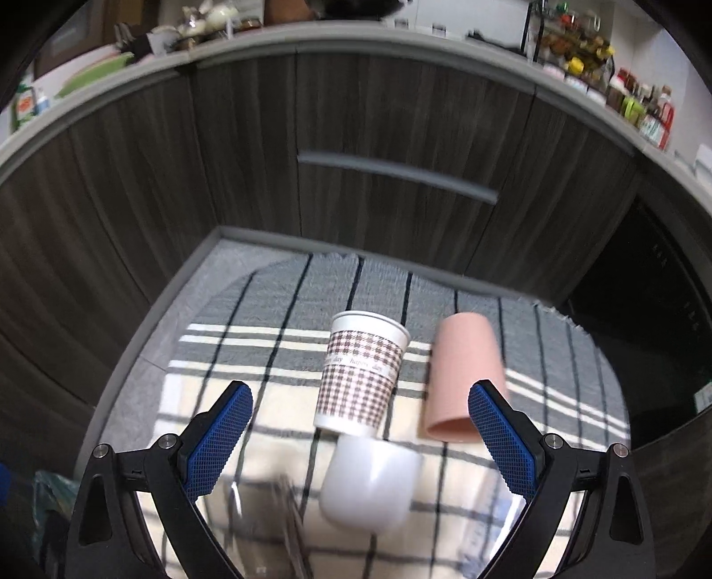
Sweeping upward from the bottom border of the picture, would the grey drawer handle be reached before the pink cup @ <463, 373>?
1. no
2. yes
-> 1.
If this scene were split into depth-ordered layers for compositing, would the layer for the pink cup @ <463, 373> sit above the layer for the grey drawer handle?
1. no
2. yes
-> 2.
